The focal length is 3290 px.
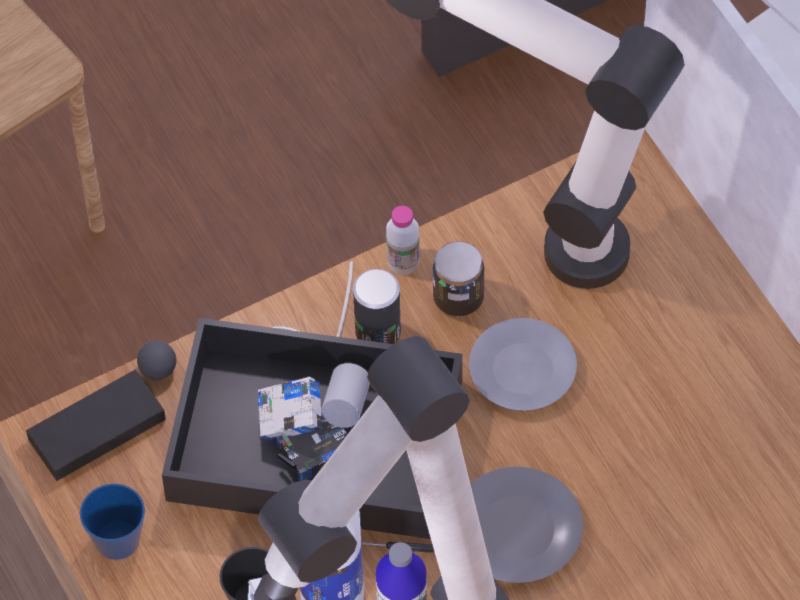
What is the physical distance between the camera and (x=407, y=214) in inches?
185.87

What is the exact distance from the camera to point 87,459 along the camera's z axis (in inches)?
182.81

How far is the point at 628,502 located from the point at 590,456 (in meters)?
0.090

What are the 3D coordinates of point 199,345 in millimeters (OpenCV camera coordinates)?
(-284, 65, 4670)

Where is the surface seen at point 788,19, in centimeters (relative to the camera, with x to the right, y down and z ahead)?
(62.8, -45.4, 532.4)

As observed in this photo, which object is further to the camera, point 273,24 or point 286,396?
point 273,24

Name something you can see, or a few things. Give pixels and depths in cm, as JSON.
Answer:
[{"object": "cup", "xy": [113, 519], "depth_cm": 459.8}, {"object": "bottle", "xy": [403, 241], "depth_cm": 474.0}]

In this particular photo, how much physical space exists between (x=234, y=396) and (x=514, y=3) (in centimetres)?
71.2

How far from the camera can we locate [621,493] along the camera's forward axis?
181.71 inches

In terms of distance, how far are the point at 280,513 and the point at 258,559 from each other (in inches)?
24.22

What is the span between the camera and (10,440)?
4676 mm

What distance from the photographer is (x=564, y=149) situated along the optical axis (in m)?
5.954

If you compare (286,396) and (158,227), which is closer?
(286,396)

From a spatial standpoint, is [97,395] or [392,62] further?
[392,62]

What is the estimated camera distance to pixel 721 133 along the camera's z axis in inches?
183.67

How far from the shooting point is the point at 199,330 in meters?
4.681

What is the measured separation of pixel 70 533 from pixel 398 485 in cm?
46.3

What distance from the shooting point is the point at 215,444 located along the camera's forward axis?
4664 millimetres
